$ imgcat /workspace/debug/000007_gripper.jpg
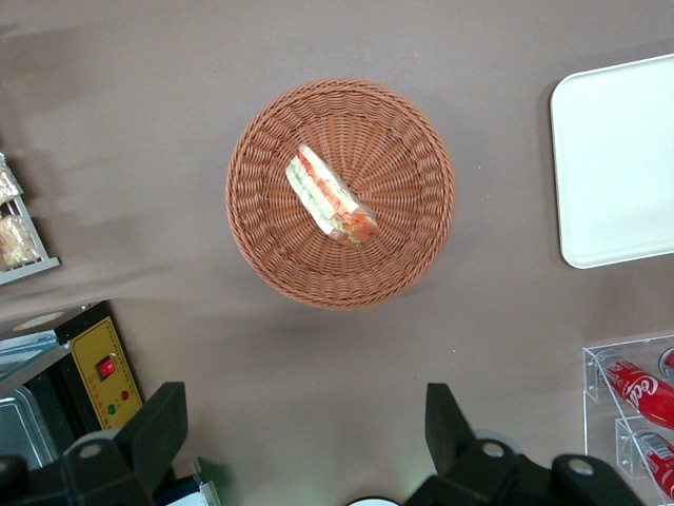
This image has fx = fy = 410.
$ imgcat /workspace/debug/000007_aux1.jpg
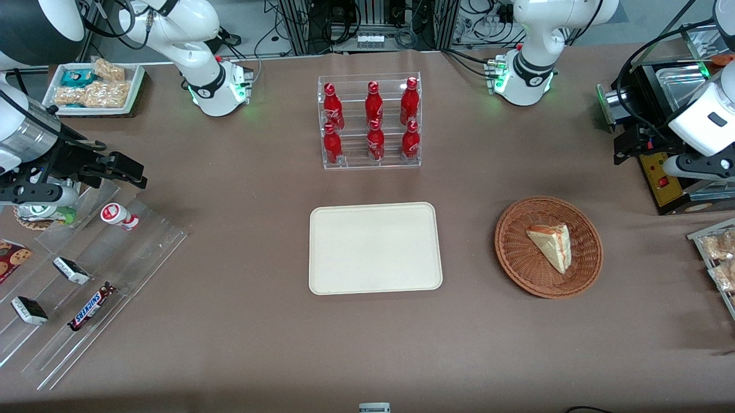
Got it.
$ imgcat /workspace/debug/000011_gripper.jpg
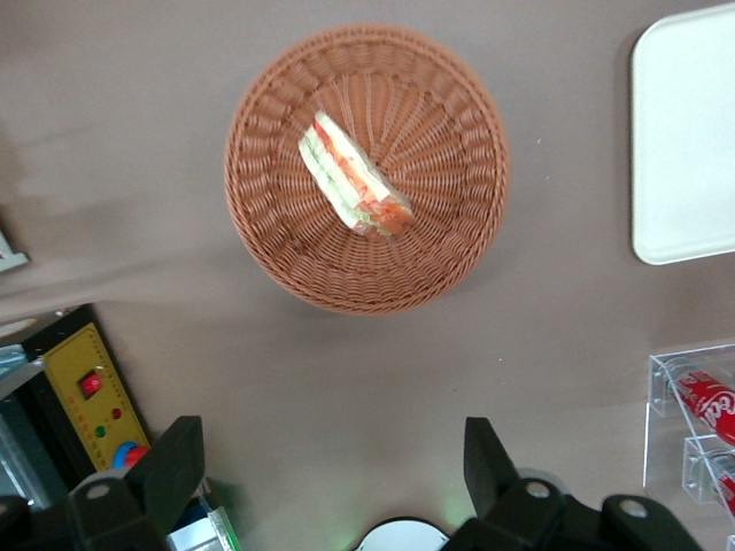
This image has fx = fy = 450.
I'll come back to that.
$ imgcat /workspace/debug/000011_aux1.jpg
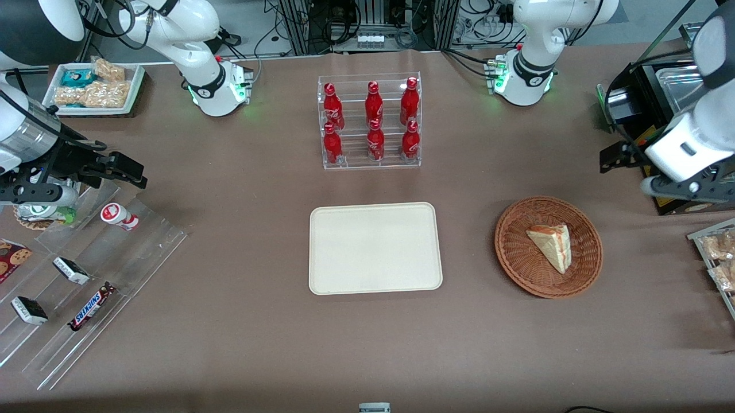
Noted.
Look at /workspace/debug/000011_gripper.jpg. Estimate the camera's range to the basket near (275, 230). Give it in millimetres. ~509 millimeters.
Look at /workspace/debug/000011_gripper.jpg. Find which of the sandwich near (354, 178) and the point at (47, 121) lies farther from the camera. The point at (47, 121).
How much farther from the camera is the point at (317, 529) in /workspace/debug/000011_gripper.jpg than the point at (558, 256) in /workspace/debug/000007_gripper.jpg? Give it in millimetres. 89 millimeters.
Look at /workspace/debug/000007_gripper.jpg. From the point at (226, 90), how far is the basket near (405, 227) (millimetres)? ~306 millimeters.
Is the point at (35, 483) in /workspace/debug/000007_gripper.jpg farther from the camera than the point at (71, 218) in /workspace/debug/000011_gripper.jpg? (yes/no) No.
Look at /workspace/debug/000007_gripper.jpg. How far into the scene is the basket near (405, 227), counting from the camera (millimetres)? ~571 millimeters.
